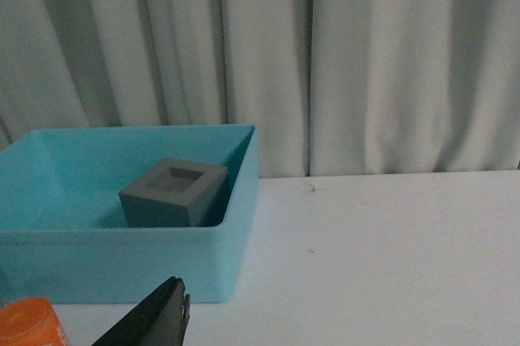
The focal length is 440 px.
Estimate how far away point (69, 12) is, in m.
0.552
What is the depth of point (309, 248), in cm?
52.7
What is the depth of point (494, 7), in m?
0.535
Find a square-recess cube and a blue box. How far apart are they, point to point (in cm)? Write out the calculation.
Square-recess cube: at (178, 194), depth ~ 47.7 cm
Blue box: at (65, 215), depth ~ 60.0 cm
Difference in the image plane ~ 19.7 cm
Depth difference = 60.0 - 47.7 = 12.3 cm
Total distance = sqrt(difference in the image plane**2 + depth difference**2) = sqrt(19.7**2 + 12.3**2) = 23.2 cm
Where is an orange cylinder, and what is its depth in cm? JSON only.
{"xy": [27, 341], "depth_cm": 32.1}
